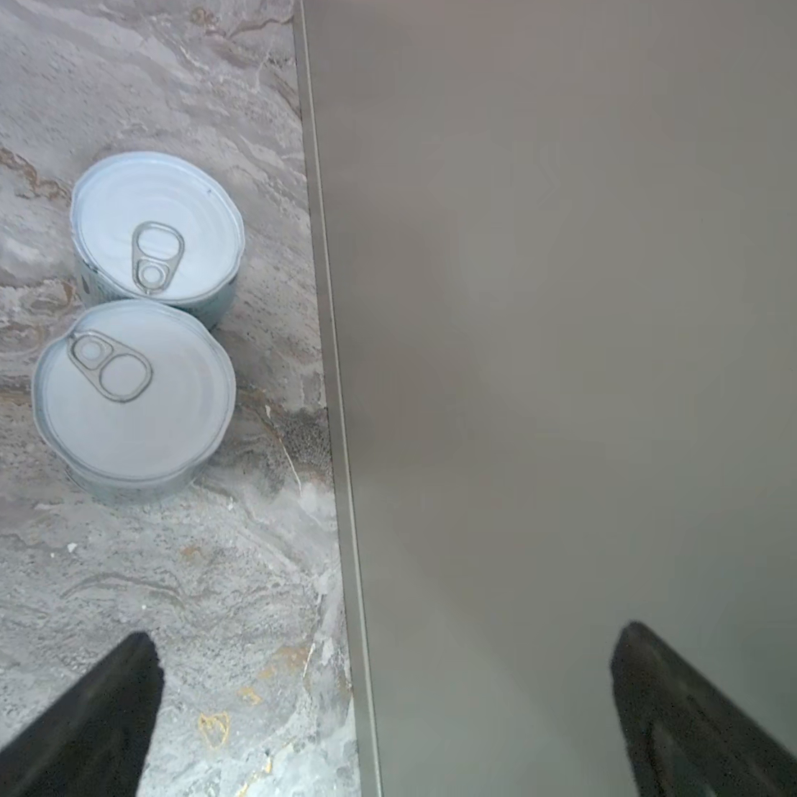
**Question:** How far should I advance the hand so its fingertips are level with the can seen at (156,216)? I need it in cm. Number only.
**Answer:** 17.5

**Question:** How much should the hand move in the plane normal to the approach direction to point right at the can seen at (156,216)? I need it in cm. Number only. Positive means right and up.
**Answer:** (-10.4, 4.9)

